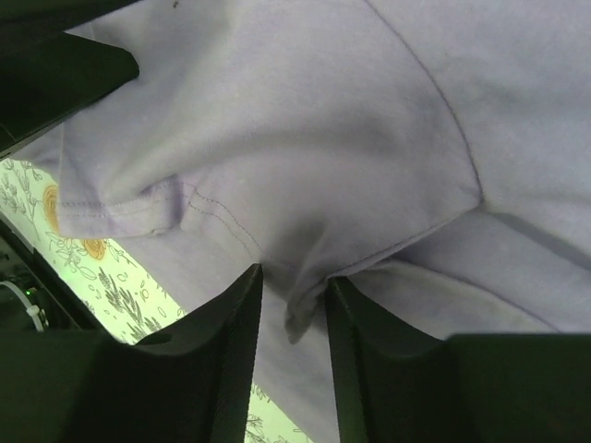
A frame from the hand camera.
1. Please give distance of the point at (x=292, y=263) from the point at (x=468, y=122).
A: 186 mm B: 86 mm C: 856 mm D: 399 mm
B: 86 mm
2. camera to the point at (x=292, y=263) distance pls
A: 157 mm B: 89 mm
A: 157 mm
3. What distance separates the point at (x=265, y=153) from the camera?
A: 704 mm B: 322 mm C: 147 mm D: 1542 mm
C: 147 mm
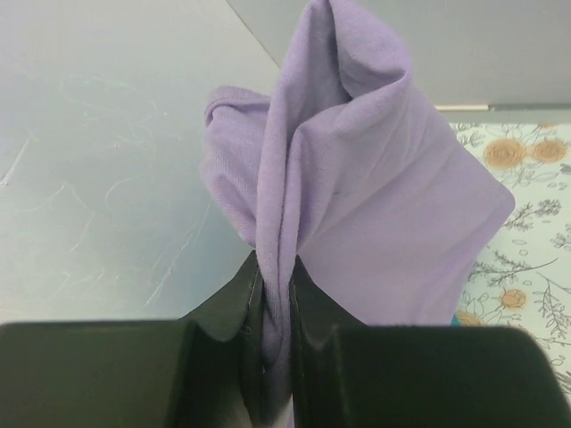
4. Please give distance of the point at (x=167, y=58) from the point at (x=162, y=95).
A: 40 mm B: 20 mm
A: 40 mm
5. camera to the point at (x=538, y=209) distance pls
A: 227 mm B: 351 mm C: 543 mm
B: 351 mm
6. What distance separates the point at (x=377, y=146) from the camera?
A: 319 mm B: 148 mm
B: 148 mm
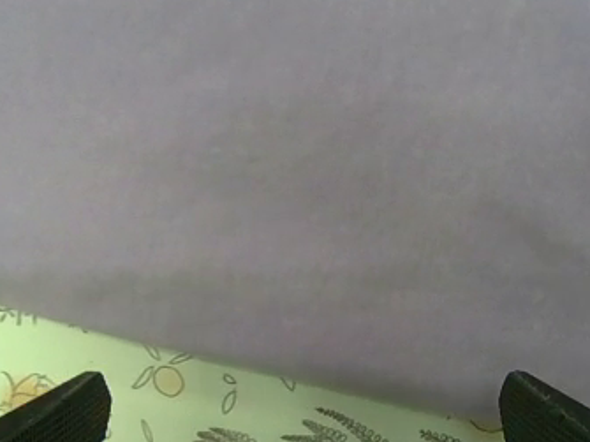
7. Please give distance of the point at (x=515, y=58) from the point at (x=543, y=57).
6 mm
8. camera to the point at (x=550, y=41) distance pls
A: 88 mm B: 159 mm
B: 159 mm
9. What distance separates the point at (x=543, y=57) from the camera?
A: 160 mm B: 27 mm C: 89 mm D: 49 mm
A: 160 mm
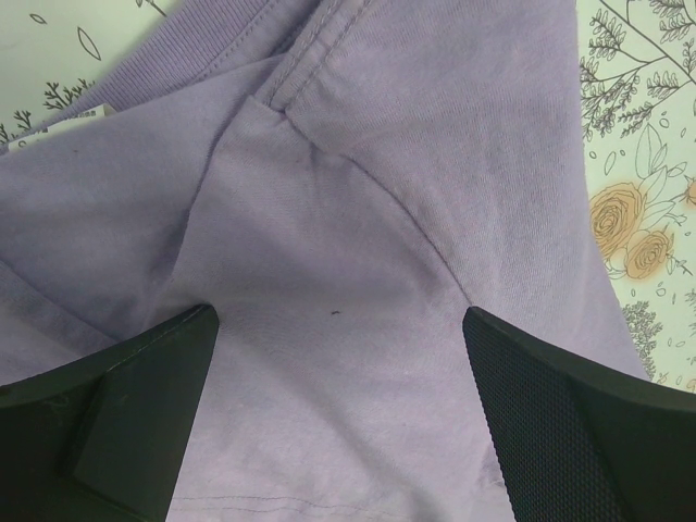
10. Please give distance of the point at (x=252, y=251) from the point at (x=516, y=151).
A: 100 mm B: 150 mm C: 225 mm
A: 100 mm
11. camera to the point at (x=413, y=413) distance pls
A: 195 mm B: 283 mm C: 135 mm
A: 195 mm
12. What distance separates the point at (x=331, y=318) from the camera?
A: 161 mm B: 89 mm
A: 161 mm
